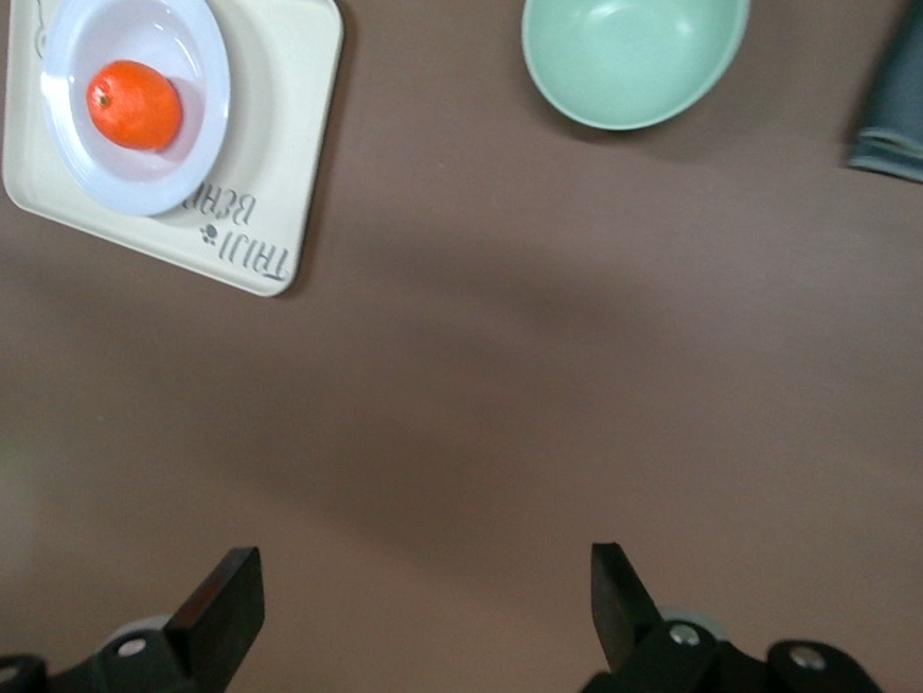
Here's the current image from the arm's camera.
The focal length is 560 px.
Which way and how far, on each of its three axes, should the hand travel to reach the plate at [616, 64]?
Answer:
right by 12.1 centimeters, then up by 23.4 centimeters, then forward by 25.8 centimeters
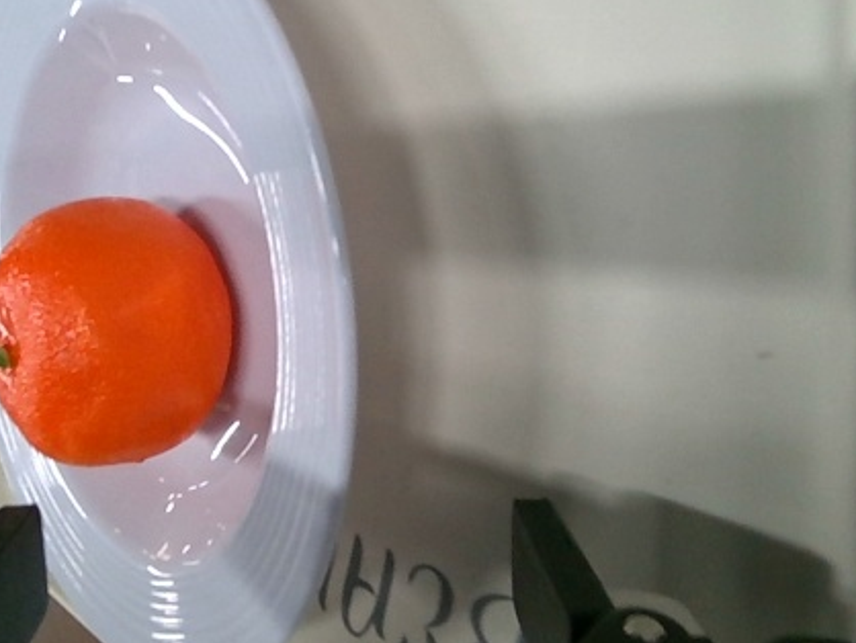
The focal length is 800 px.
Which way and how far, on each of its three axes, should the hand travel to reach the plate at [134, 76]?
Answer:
left by 5.1 centimeters, then up by 9.6 centimeters, then forward by 10.0 centimeters
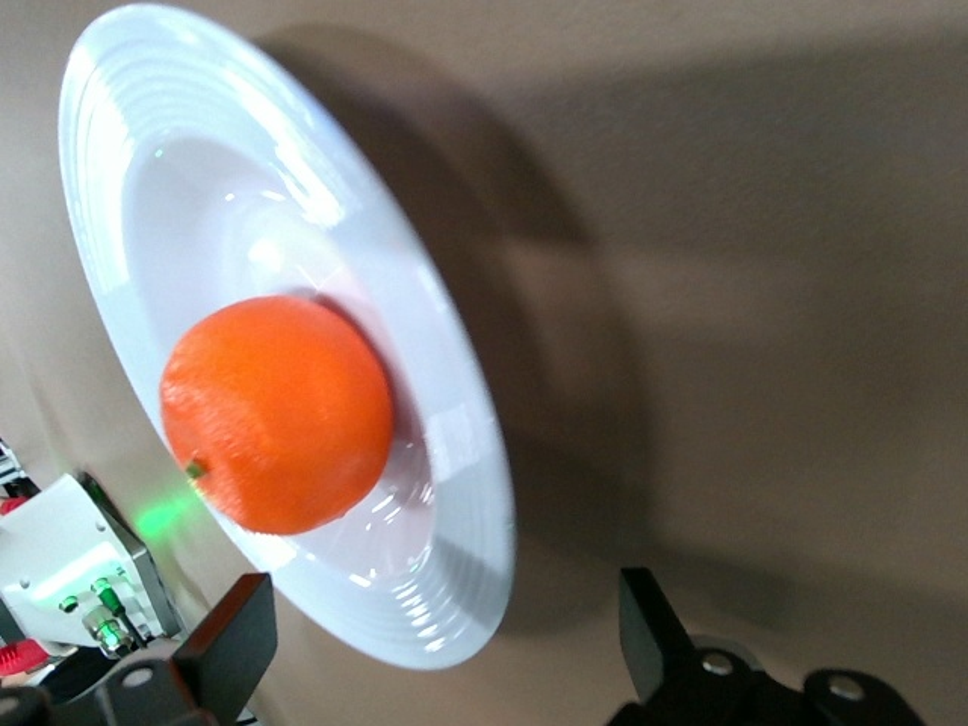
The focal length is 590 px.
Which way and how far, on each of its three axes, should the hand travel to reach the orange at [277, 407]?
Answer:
left by 4.6 centimeters, then up by 4.9 centimeters, then forward by 0.1 centimeters
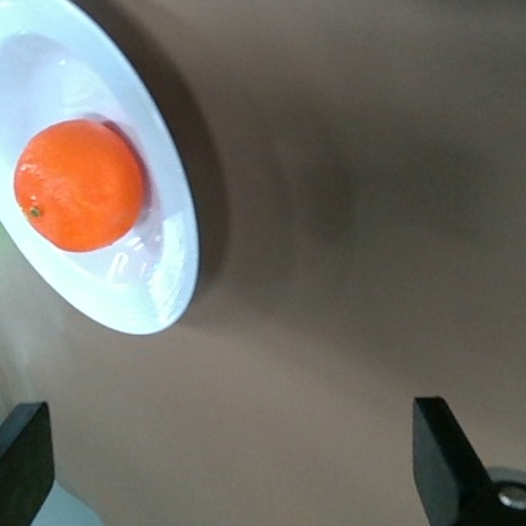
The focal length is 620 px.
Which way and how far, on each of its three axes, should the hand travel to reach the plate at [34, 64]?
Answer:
left by 12.9 centimeters, then up by 10.7 centimeters, then forward by 21.1 centimeters
